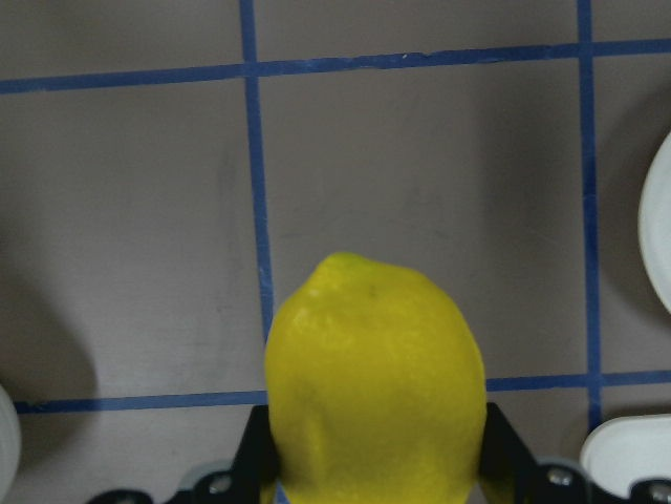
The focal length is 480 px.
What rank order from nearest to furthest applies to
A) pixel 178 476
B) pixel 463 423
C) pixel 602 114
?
pixel 463 423 < pixel 602 114 < pixel 178 476

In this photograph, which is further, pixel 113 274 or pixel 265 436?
pixel 113 274

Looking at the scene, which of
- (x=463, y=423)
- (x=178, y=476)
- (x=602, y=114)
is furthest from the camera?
(x=178, y=476)

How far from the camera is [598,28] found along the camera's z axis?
0.338m

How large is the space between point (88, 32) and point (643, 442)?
50.5 centimetres

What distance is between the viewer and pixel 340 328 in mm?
121

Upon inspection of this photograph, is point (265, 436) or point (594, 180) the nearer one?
point (265, 436)

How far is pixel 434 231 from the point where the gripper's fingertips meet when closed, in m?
0.213

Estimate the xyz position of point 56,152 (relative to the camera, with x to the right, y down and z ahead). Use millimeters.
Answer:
(-207, -69, 350)

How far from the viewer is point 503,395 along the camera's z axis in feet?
1.189

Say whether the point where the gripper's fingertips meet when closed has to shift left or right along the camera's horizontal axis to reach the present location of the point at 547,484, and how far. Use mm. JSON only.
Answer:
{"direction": "right", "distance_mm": 35}

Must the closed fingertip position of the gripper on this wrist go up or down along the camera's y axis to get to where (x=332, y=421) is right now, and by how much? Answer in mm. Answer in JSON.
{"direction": "up", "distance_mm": 18}

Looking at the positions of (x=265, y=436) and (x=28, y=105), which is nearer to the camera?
(x=265, y=436)

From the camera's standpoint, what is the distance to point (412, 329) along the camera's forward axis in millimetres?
123

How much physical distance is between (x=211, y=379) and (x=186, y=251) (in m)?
0.098

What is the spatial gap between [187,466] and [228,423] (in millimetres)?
47

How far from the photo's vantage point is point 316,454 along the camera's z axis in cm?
12.1

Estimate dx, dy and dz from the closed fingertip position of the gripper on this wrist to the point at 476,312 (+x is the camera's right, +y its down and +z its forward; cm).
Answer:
(8.8, -1.3, 19.8)

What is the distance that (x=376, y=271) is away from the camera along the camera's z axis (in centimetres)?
13.4

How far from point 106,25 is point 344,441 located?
1.133 feet

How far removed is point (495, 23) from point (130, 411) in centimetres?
38.9

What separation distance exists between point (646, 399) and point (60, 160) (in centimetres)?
46.8

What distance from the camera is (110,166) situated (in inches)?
13.81

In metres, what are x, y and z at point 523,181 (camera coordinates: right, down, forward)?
(0.130, -0.048, 0.348)

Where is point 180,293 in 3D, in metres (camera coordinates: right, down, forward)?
(-0.119, 0.033, 0.359)

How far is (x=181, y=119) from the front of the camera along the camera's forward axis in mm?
347

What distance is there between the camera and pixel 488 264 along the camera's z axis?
1.162ft
